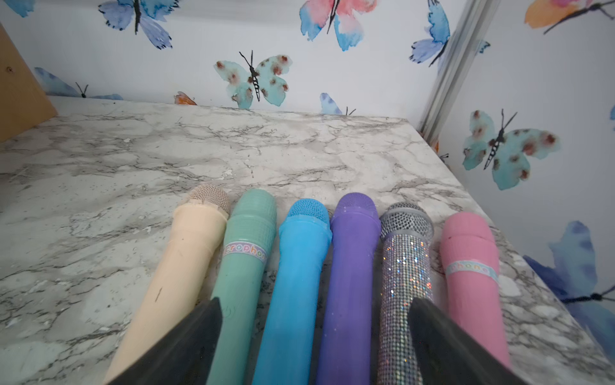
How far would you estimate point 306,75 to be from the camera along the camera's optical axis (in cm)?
43.4

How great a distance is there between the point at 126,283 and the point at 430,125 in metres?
0.544

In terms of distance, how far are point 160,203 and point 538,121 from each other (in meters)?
0.485

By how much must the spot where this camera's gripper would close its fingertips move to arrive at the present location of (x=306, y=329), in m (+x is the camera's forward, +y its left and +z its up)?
(0.045, 0.002, -0.033)

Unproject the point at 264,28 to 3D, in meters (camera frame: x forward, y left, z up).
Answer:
(0.387, 0.080, 0.272)

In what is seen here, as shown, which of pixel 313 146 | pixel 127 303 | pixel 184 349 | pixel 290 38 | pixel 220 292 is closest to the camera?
pixel 184 349

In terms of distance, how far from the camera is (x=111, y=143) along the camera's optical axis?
0.323 meters

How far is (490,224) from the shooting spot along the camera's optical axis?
26.7 centimetres

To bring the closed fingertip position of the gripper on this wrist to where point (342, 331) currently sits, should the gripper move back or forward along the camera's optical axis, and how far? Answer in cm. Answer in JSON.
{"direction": "forward", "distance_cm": 4.7}

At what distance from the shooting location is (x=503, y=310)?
0.193 m

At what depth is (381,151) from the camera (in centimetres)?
37.2

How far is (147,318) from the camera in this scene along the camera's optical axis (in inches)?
5.19

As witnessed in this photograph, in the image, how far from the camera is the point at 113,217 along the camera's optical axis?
0.226m

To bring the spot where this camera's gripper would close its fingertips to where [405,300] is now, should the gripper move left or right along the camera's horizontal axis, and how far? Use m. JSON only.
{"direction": "right", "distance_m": 0.070}

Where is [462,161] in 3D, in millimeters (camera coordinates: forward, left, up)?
(409, -291, 52)

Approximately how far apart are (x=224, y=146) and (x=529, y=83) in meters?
0.447

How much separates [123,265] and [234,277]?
118mm

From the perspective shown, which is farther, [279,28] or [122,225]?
[279,28]

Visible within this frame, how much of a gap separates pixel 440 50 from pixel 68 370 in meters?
0.604

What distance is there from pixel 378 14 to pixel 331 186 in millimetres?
309

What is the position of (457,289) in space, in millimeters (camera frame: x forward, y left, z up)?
(176, -121, -75)

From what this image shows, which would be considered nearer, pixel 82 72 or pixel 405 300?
pixel 405 300

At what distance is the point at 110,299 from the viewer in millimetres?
171

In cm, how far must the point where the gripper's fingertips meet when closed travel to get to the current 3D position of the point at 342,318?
6.4

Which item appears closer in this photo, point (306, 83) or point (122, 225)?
point (122, 225)

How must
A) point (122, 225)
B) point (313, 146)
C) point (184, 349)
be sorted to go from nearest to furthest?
point (184, 349) → point (122, 225) → point (313, 146)

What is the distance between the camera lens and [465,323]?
158 mm
